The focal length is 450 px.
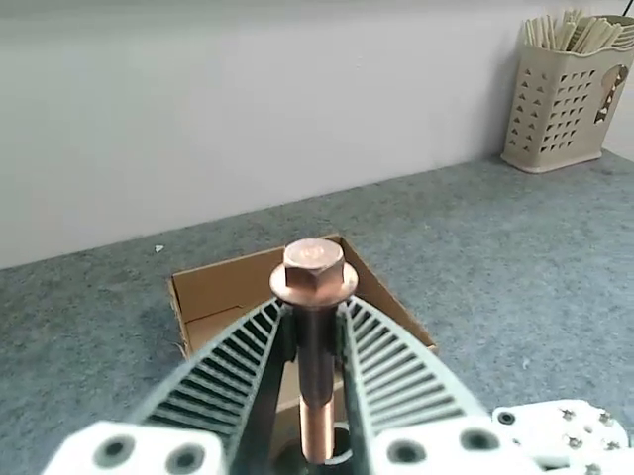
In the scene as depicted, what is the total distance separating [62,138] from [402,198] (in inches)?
14.95

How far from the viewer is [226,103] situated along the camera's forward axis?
46.2 centimetres

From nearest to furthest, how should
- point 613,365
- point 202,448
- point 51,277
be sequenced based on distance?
1. point 202,448
2. point 613,365
3. point 51,277

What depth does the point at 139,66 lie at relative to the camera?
409 mm

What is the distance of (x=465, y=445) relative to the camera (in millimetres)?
76

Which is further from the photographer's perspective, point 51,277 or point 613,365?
point 51,277

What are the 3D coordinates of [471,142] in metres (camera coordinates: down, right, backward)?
(-0.138, 0.223, -0.646)

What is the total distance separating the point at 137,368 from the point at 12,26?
288 millimetres

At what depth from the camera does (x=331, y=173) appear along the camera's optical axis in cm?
56.6

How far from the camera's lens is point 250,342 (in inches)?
4.30

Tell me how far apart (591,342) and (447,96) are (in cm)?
34.9

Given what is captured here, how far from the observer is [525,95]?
59.7 centimetres

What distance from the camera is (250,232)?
50.5cm

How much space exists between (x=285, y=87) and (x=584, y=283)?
361mm

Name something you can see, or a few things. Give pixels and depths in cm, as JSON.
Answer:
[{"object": "bolt", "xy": [315, 357], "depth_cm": 12.4}]

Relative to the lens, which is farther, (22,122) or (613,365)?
(22,122)

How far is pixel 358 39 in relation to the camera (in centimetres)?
48.8

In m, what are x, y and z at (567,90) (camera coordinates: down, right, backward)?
(-0.185, 0.315, -0.564)
